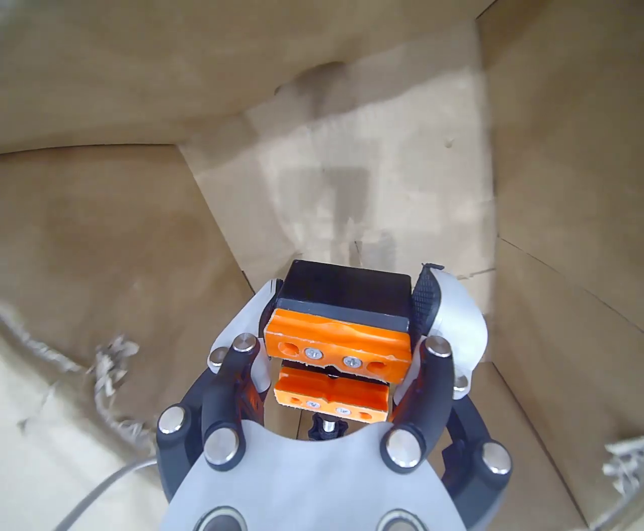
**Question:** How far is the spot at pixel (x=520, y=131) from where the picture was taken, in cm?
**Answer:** The camera sees the spot at pixel (x=520, y=131) at a depth of 12.6 cm.

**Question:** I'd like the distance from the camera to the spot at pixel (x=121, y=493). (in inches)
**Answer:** The spot at pixel (x=121, y=493) lies at roughly 4.5 in from the camera.

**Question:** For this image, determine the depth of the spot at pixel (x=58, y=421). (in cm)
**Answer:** From the viewpoint of this photo, the spot at pixel (x=58, y=421) is 9.4 cm away.

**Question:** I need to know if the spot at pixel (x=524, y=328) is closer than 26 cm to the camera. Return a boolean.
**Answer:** True

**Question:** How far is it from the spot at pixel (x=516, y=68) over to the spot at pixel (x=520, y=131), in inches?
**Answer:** The real-world distance between the spot at pixel (x=516, y=68) and the spot at pixel (x=520, y=131) is approximately 1.3 in.

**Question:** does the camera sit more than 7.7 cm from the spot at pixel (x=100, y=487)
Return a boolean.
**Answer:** True

